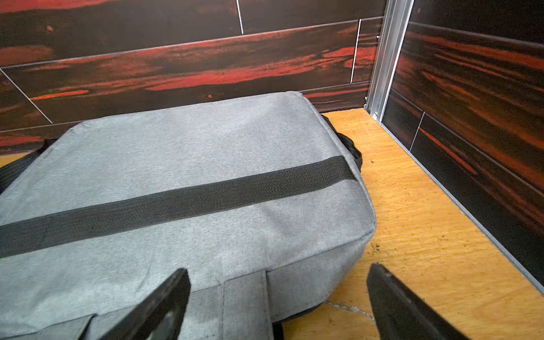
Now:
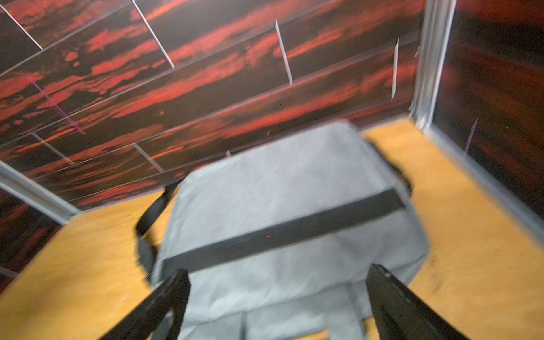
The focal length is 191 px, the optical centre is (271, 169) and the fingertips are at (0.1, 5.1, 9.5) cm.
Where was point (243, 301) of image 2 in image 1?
[98, 297]
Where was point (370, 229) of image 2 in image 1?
[307, 199]
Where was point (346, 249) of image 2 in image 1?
[274, 222]
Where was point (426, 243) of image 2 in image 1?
[373, 218]
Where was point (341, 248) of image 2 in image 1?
[267, 221]
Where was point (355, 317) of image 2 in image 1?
[267, 318]
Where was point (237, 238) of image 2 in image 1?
[121, 203]
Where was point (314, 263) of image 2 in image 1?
[226, 241]
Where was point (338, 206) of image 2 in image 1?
[273, 171]
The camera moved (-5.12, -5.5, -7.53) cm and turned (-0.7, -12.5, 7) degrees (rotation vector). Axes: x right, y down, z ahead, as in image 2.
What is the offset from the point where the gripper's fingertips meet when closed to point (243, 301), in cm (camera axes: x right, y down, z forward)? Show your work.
Same point in image 1: (98, 297)
Lens distortion: small
Without the rotation = (98, 297) rotated by (0.7, 12.5, -7) degrees = (176, 291)
Disparity in x = 176 - 243 = -67 px
Pixels from centre = 176 - 271 = -95 px
Depth = (focal length · move right - pixels from centre · move ahead) / disparity = (191 · (-5.12) - (-95) · (-7.53)) / (-67) = (-977.92 - 715.35) / (-67) = -1693.27 / (-67) = 25.3 cm
Right of the camera ≈ -3.8 cm
Down from the camera ≈ 16.4 cm
From the fingertips = (right, down, depth) - fingertips = (-3.8, 16.4, 25.3) - (0.1, 5.1, 9.5) = (-3.9, 11.3, 15.8) cm
Is that point where the fingertips would close? no
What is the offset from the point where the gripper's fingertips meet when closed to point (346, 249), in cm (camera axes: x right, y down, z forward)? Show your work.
Same point in image 1: (274, 222)
Lens distortion: small, but non-square pixels can throw off triangulation
Depth by eye ≈ 24.4 cm
Right of the camera ≈ 9.6 cm
Down from the camera ≈ 9.5 cm
From the fingertips = (right, down, depth) - fingertips = (9.6, 9.5, 24.4) - (0.1, 5.1, 9.5) = (9.5, 4.4, 14.9) cm
Is that point where the fingertips would close? no
